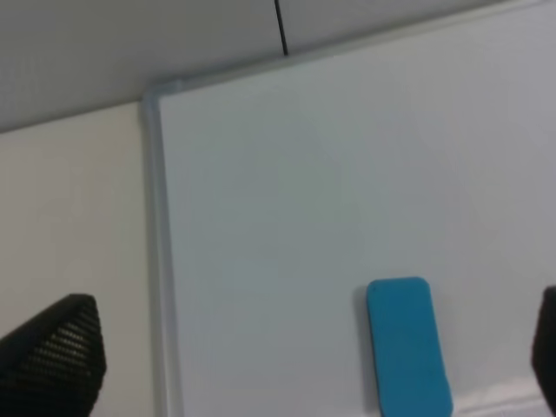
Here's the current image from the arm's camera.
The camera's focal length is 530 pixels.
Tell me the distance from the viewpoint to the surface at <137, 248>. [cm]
Estimated at 49.5 cm.

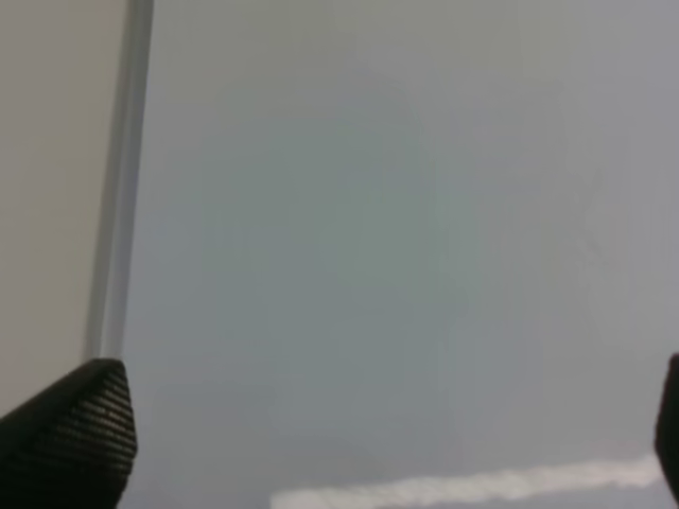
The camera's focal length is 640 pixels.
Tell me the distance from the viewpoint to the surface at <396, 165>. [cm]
Estimated at 46.1 cm.

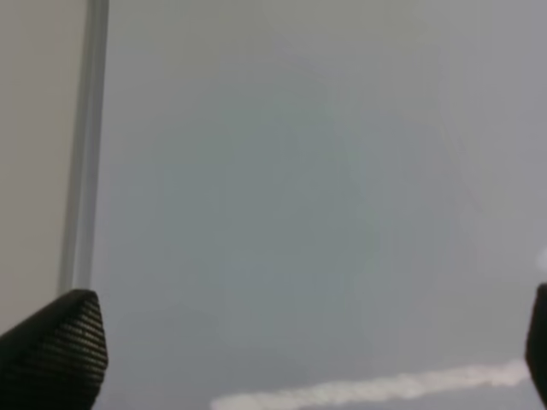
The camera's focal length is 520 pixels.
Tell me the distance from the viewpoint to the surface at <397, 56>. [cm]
Estimated at 49.1 cm.

